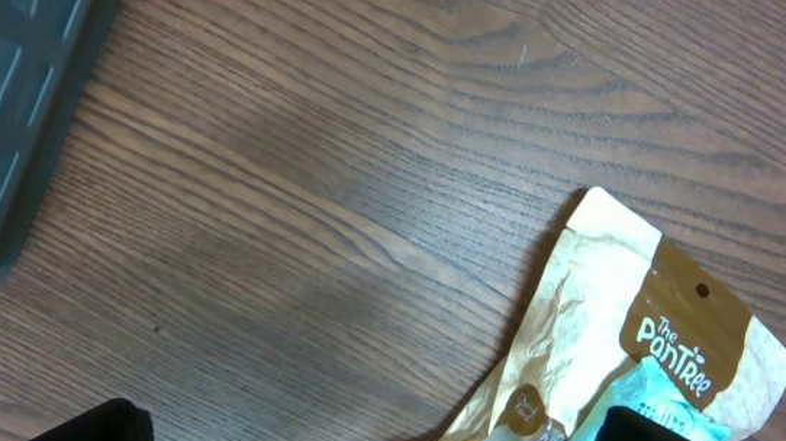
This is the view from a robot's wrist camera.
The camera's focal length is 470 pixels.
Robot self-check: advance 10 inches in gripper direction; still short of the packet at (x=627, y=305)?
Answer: No
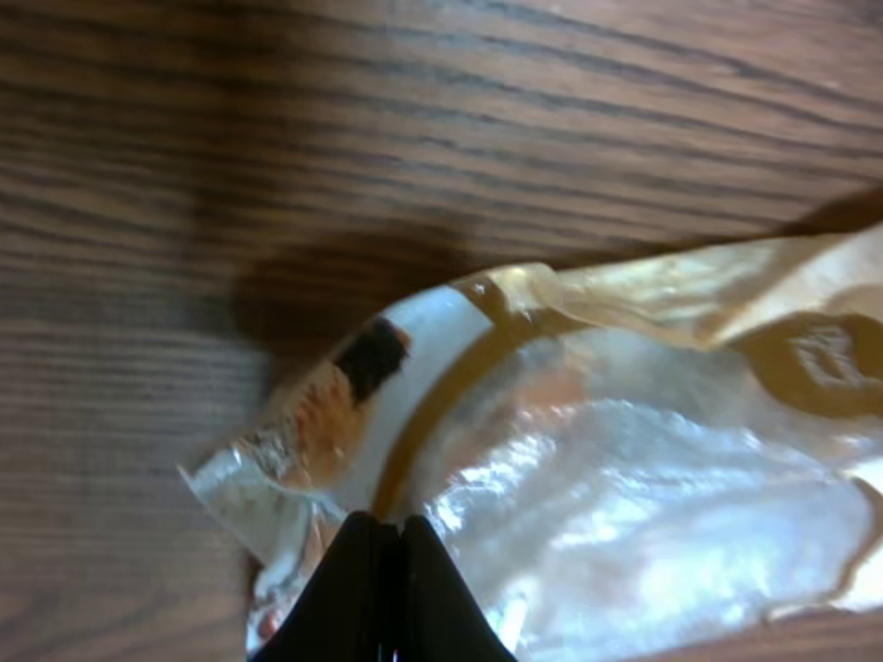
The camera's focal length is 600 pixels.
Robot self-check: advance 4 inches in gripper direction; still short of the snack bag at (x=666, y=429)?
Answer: No
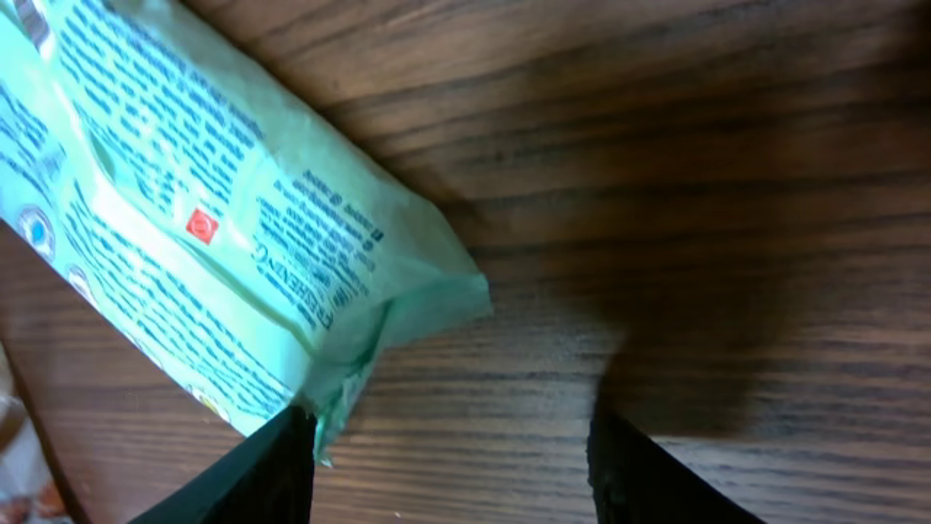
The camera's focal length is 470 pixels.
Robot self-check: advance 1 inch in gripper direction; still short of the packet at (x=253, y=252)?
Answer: No
